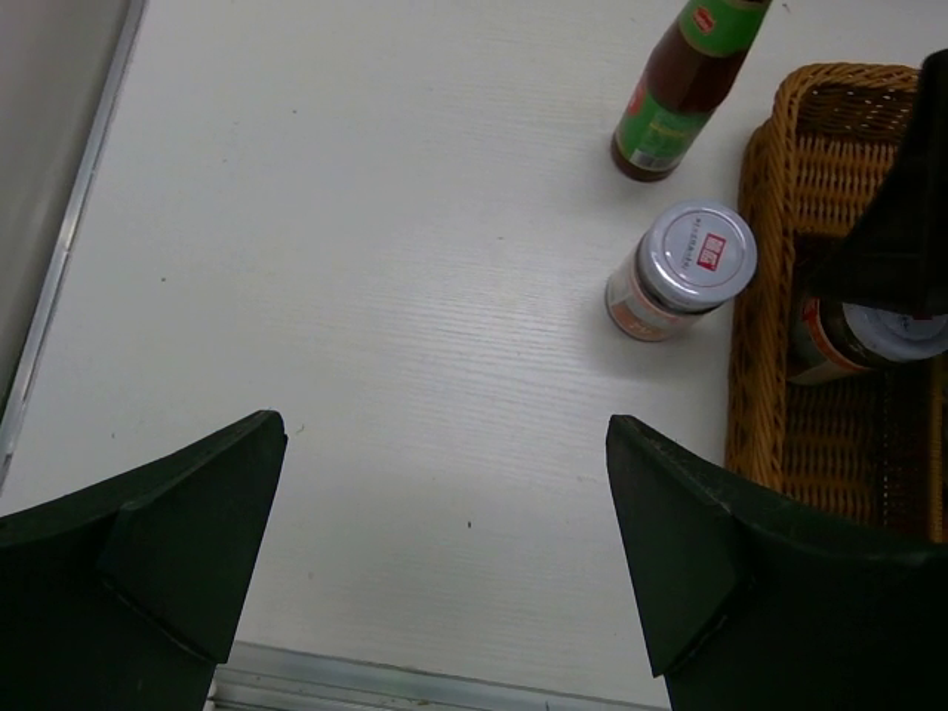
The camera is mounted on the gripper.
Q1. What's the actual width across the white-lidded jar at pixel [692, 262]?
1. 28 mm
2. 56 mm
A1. 2

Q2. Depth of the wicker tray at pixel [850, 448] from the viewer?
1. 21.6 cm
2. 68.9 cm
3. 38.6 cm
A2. 3

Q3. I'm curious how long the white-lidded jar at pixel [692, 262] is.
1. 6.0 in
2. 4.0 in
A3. 2

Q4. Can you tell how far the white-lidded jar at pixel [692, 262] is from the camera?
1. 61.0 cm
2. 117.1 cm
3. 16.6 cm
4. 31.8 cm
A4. 4

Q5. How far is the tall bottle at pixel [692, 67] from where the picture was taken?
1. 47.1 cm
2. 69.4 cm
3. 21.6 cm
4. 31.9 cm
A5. 4

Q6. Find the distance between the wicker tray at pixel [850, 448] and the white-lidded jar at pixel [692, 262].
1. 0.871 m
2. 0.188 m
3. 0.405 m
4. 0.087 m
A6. 2

